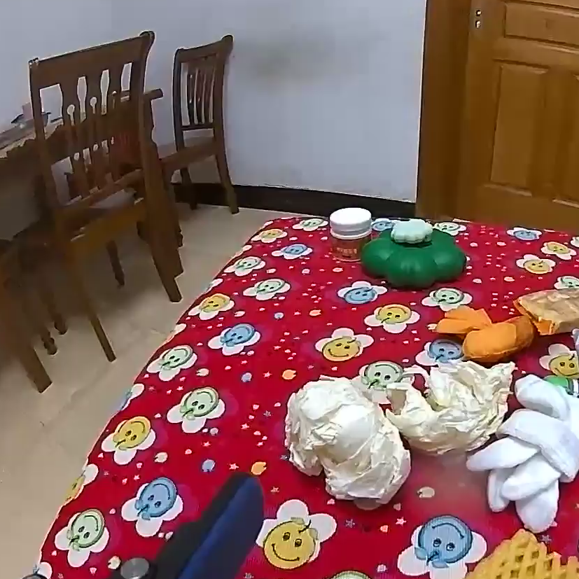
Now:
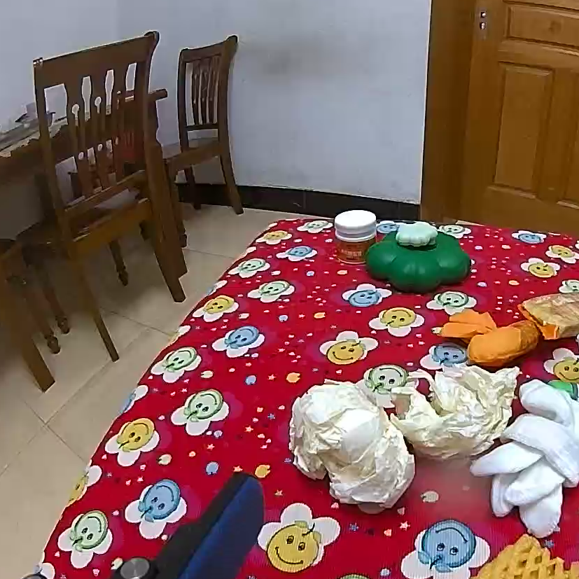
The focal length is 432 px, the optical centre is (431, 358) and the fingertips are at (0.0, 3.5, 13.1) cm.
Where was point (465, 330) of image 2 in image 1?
[460, 326]
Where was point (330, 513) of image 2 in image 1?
[326, 509]
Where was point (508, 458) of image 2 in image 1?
[504, 453]
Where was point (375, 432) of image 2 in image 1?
[371, 428]
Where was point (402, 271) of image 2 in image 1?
[398, 268]
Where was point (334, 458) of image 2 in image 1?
[330, 454]
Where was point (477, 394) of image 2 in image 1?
[472, 390]
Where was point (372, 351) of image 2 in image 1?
[367, 347]
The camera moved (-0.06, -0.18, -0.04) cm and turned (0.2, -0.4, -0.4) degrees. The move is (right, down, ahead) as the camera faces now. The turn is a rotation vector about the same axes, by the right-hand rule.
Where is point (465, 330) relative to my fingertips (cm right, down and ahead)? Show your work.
Match in image 1: (460, 326)
Lens distortion: small
Without the rotation = (460, 326) rotated by (-0.2, 0.4, 0.4) degrees = (463, 328)
Parallax in x = 463 - 465 = -2 px, too small to triangulate
Depth by eye ≈ 30.4 cm
Right of the camera = (x - centre x) × depth / focal length = (465 - 431) × 30.4 / 432 = 2.4 cm
Down from the camera = (y - centre y) × depth / focal length = (330 - 358) × 30.4 / 432 = -2.0 cm
Offset = (right, down, depth) - fingertips = (2.4, -2.0, 30.4) - (0.0, 3.5, 13.1) = (2.4, -5.5, 17.3) cm
Between the fingers? no
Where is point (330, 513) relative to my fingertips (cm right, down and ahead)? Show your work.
Match in image 1: (326, 509)
Lens distortion: too large to triangulate
Depth by eye ≈ 20.3 cm
Right of the camera ≈ -5.1 cm
Down from the camera ≈ 7.8 cm
Offset = (right, down, depth) - fingertips = (-5.1, 7.8, 20.3) - (0.0, 3.5, 13.1) = (-5.1, 4.3, 7.2) cm
Between the fingers? no
